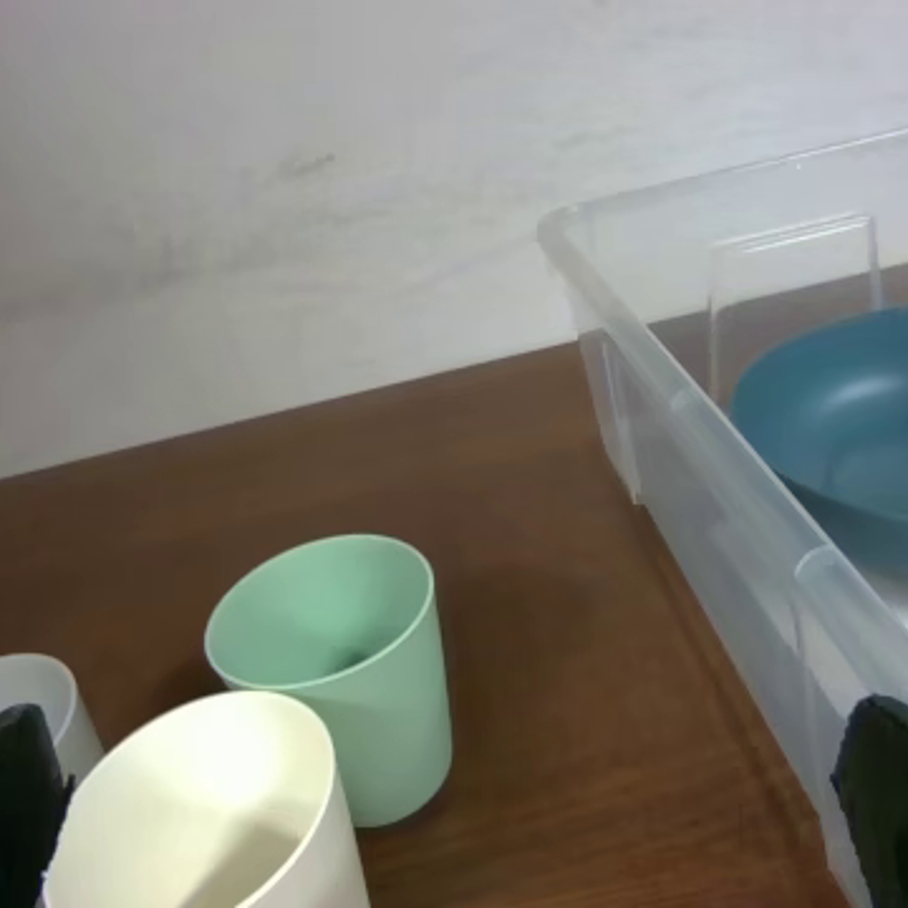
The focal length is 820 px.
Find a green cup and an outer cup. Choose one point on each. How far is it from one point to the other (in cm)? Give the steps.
Green cup: pixel (324, 621), depth ≈ 32.0 cm
Outer cup: pixel (208, 823), depth ≈ 25.5 cm
Difference in the image plane ≈ 5.7 cm
Depth difference = 32.0 − 25.5 = 6.5 cm
Distance = √(difference in the image plane² + depth difference²) = √(5.7² + 6.5²) = 8.6 cm
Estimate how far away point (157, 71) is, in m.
0.52
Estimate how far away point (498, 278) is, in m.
0.61
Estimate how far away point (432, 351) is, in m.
0.63
